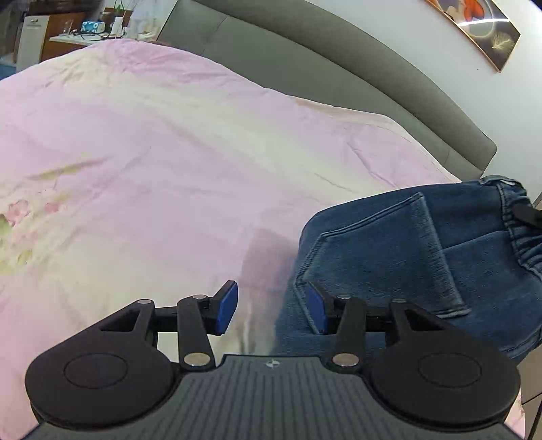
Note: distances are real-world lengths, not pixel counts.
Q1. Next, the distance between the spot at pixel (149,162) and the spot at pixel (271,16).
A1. ~112.4 centimetres

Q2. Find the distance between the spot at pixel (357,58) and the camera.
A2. 97.8 centimetres from the camera.

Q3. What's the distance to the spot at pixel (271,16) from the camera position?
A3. Maybe 90.9 centimetres.

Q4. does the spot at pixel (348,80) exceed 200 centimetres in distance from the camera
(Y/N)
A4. N

